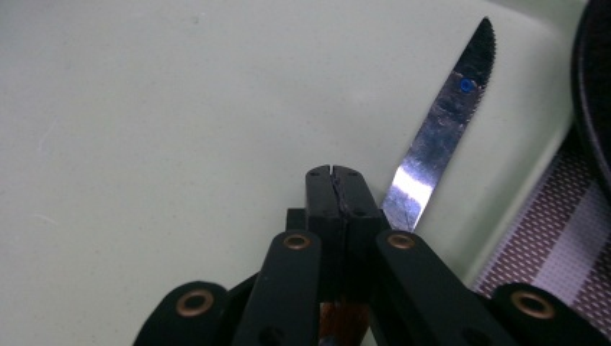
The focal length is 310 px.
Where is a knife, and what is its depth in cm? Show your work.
Pixel: (418, 173)
Edges: (426, 116), (462, 134)
Apparent size = sqrt((462 - 426)^2 + (134 - 116)^2) = 40 px
Physical size ≈ 1.5 cm
Distance from the camera = focal length * physical size / apparent size = 310 * 1.5 / 40 = 11.6 cm
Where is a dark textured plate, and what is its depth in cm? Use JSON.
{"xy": [591, 74], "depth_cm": 9.7}
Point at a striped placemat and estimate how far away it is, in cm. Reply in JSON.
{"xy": [552, 254], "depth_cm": 10.0}
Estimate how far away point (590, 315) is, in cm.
9.3
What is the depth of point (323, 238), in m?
0.076
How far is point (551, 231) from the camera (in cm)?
10.3
